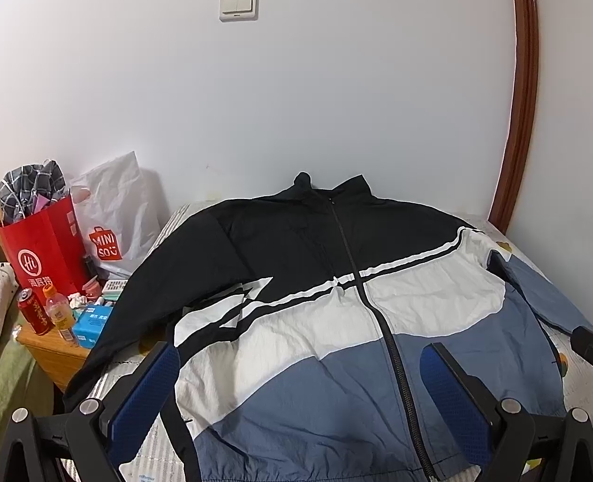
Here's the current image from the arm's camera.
Prompt: Could you estimate how far the point at [160, 279] is from the camera? Measure in centimetres.
Response: 42.3

Prompt: From the camera, how far is the point at [173, 456]? Measure in centimetres.
Response: 19.8

Prompt: Looking from the camera, how much further away is the point at [140, 212] than the point at [210, 395]? Measure in centimetres.
Response: 39.3

Prompt: Need depth of the point at [300, 302] from the camera. Measure in centimetres.
Response: 39.3

Prompt: Given the point at [356, 93] and the point at [197, 330], return the one closer to the camera.
Response: point at [197, 330]

Prompt: how far is it the point at [356, 93] to the point at [197, 330]
Measure in centimetres.
Response: 58.2

Prompt: Estimate how far the point at [300, 302] lies from the point at [173, 456] in the physical scene. Measure in centimetres.
Response: 26.0

